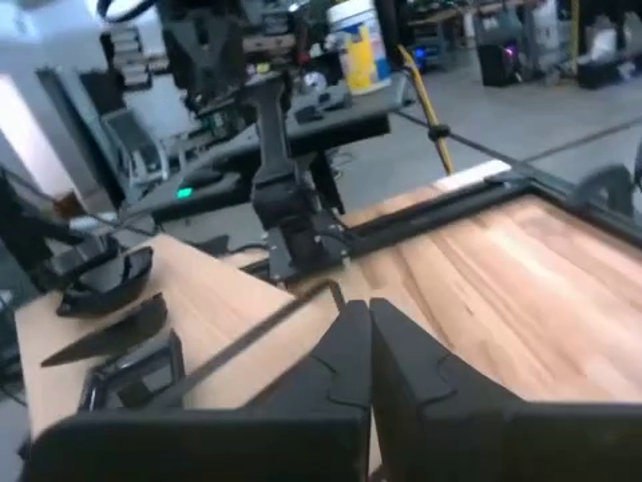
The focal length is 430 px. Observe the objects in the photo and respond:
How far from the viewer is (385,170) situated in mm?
3424

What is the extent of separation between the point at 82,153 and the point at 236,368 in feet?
17.423

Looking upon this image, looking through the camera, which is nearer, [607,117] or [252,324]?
[252,324]

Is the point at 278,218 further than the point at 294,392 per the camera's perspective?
Yes

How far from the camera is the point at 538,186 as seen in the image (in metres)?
0.660

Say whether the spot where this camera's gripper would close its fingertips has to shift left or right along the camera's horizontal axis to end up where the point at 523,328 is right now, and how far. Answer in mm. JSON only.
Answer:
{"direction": "right", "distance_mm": 195}

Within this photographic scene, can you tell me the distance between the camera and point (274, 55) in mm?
445

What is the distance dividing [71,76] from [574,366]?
220.98 inches

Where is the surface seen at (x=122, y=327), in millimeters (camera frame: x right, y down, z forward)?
(-157, 68, 343)

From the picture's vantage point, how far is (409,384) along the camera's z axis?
0.068 metres

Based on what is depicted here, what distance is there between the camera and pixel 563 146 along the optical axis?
9.472ft

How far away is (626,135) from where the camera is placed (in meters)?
2.755

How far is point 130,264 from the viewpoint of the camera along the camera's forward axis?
1.455ft

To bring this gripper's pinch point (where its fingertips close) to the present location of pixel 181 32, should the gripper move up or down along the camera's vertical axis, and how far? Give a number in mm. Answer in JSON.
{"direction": "up", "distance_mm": 205}

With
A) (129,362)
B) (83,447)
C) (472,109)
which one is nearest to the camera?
(83,447)

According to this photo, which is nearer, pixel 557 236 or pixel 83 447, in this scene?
pixel 83 447

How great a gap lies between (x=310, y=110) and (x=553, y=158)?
2339 millimetres

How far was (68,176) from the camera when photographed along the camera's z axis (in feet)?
15.874

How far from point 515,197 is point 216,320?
1.739 feet

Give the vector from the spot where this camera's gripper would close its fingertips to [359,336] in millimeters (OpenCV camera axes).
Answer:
(-5, -2, -27)

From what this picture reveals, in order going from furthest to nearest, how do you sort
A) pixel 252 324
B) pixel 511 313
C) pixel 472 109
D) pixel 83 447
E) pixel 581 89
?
pixel 472 109
pixel 581 89
pixel 511 313
pixel 252 324
pixel 83 447

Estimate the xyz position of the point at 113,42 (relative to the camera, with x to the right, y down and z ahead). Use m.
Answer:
(-0.191, -0.183, 0.400)

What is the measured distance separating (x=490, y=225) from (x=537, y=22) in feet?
15.031

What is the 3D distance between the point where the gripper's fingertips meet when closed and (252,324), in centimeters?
23.3

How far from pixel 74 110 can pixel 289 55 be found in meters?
5.254

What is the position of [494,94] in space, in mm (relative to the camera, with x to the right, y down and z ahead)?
(1860, -1570, 4603)

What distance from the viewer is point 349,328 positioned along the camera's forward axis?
85 mm
